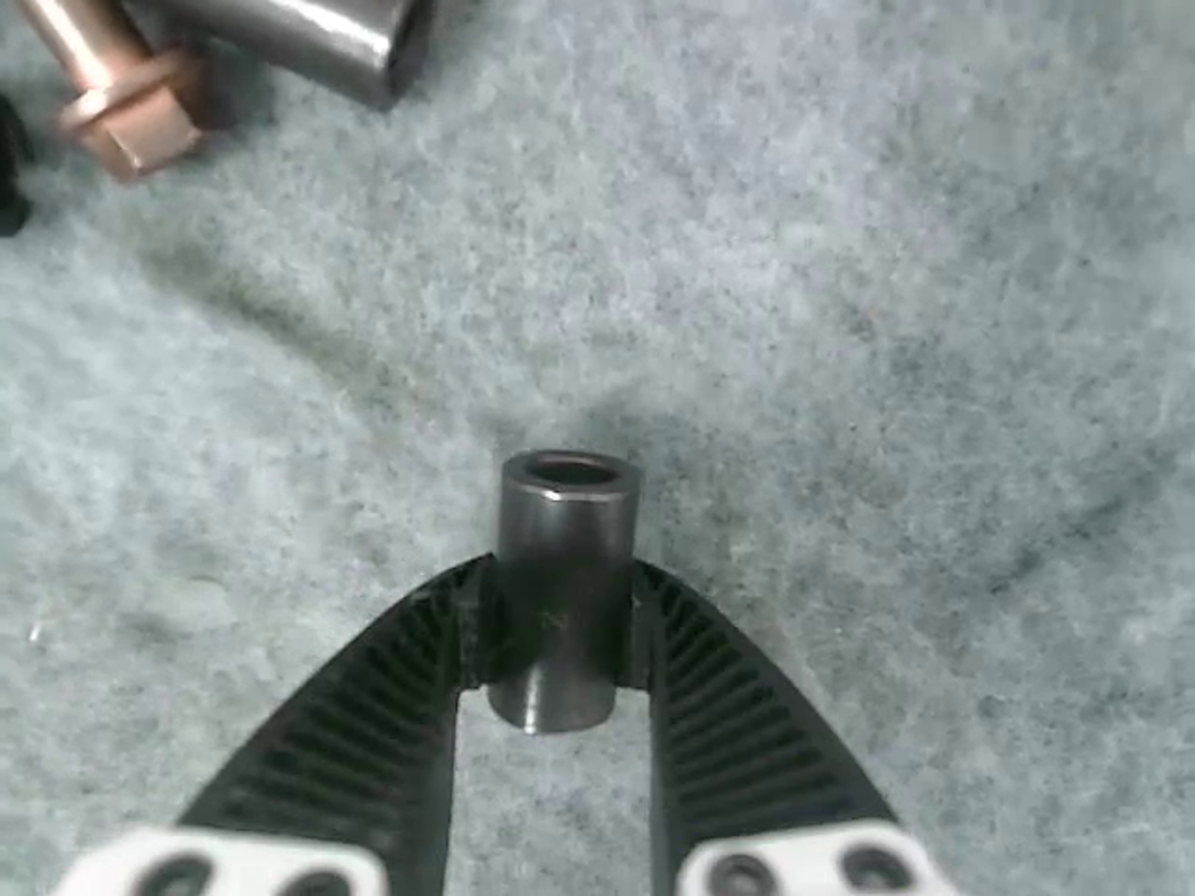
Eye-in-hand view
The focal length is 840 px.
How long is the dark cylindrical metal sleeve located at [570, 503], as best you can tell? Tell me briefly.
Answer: 3.8 cm end to end.
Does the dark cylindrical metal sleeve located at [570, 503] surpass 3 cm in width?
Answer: No
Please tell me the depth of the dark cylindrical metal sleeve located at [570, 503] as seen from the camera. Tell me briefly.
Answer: Its depth is about 10.6 cm.
